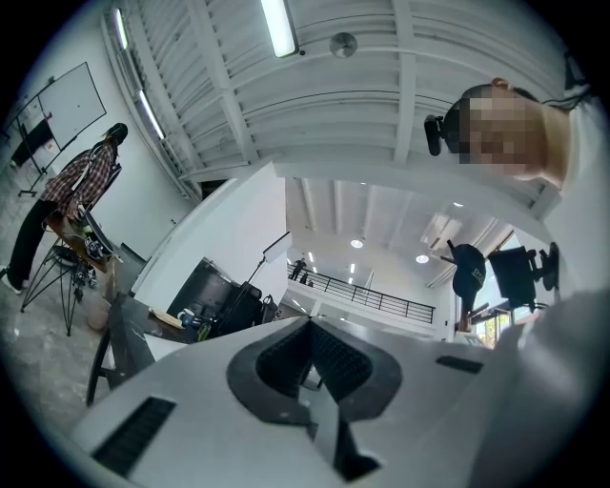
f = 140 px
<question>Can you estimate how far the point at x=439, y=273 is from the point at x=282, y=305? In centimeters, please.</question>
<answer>Roughly 888.6 centimeters</answer>
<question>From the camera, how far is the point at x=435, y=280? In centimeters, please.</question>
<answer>Roughly 514.0 centimeters</answer>
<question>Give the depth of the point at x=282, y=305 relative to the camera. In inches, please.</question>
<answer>Roughly 340.9 inches</answer>
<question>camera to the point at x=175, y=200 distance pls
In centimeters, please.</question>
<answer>Roughly 332.4 centimeters</answer>
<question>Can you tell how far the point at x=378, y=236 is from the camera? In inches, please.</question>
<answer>Roughly 233.8 inches</answer>
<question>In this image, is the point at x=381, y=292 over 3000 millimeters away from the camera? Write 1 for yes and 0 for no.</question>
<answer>1</answer>
